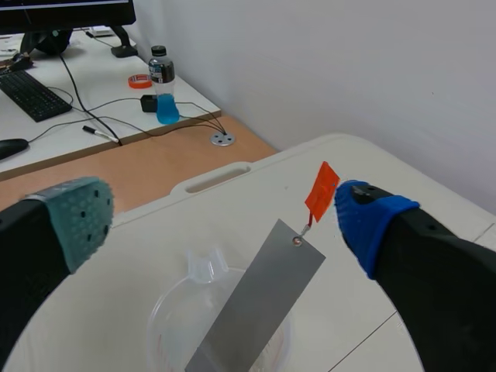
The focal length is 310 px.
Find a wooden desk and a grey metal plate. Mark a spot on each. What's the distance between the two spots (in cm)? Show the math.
Wooden desk: at (117, 166), depth ≈ 79.7 cm
Grey metal plate: at (260, 297), depth ≈ 21.1 cm
Difference across the image ≈ 38.3 cm
Depth difference = 79.7 − 21.1 = 58.6 cm
Distance = √(difference across the image² + depth difference²) = √(38.3² + 58.6²) = 70.0 cm
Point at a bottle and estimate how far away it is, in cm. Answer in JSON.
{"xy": [161, 86], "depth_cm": 88.1}
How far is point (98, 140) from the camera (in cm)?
85.9
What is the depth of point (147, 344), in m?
0.266
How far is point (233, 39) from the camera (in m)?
0.849
